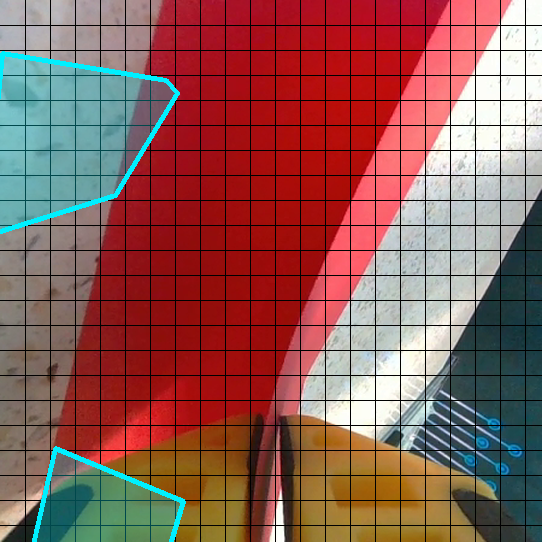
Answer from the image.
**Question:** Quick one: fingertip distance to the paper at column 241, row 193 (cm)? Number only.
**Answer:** 5.2

